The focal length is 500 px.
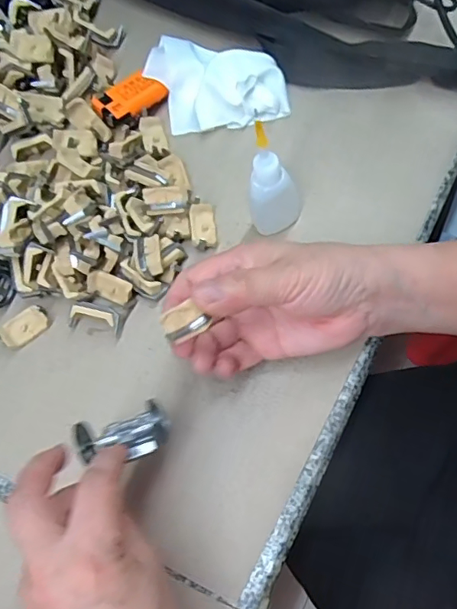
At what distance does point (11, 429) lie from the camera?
1.168 ft

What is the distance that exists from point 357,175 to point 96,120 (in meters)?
0.194

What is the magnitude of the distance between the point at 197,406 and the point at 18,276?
0.153 metres

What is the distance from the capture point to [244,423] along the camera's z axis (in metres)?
0.326

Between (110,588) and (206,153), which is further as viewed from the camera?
(206,153)

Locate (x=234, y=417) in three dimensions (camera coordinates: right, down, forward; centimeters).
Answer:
(0.5, 7.8, 32.9)

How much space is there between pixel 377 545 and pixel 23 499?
30.7cm

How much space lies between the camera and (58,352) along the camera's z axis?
37.1 centimetres

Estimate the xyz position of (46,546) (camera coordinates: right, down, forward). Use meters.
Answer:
(-0.081, 0.111, 0.225)

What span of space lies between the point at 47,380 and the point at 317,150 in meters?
0.259

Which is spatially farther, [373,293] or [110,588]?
[373,293]

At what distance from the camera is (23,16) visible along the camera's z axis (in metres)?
0.449

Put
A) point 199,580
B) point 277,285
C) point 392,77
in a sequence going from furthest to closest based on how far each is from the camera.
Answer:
1. point 392,77
2. point 199,580
3. point 277,285

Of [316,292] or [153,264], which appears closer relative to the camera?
[316,292]

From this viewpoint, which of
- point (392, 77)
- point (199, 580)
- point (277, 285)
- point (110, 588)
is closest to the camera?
point (110, 588)

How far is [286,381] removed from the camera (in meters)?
0.334

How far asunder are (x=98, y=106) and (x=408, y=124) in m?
0.230

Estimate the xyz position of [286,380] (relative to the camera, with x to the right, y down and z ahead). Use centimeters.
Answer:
(4.1, 5.3, 33.4)

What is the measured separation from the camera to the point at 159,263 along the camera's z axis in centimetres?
35.7

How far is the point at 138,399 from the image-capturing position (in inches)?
13.75

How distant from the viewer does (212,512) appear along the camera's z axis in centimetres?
30.9

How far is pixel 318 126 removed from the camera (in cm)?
40.4

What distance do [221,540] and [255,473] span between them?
0.156 ft
